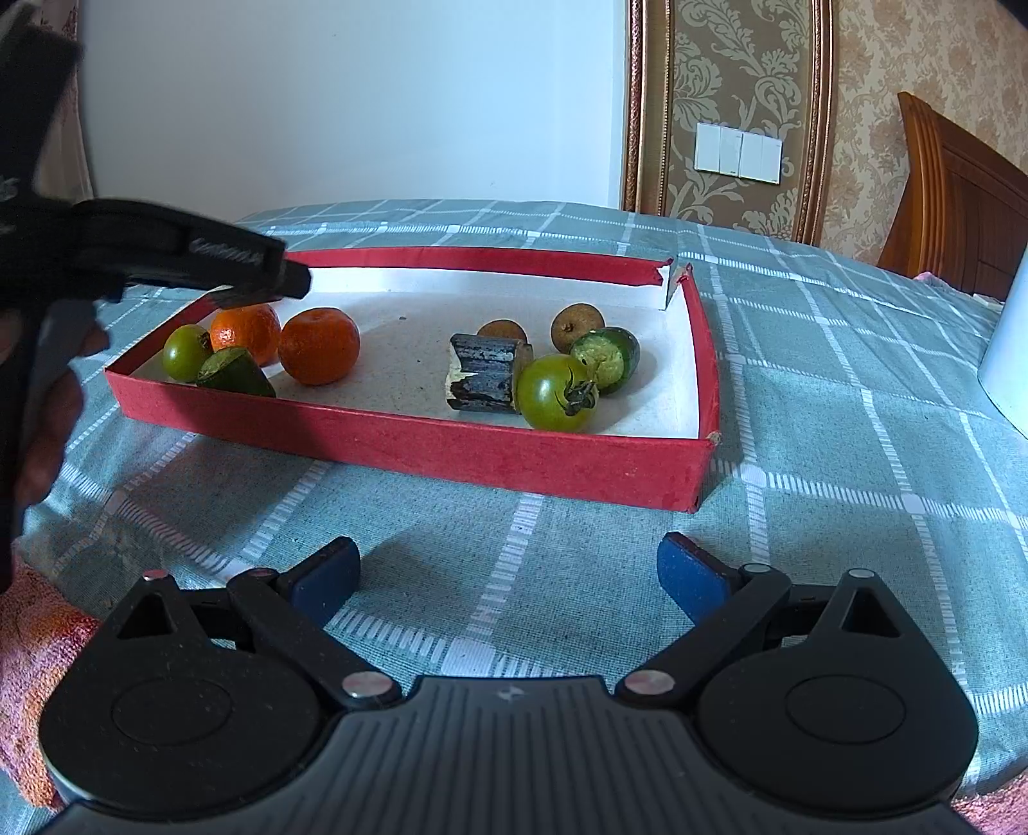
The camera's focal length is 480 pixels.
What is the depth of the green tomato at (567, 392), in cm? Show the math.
True size ≈ 3.3 cm
Edges: (516, 392), (598, 392)
Size in pixels = 598 − 516 = 82 px
Depth = focal length × true size ÷ size in pixels = 480 × 3.3 ÷ 82 = 19.3 cm
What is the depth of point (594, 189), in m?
0.82
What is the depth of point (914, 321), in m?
0.34
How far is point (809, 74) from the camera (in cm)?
56.3
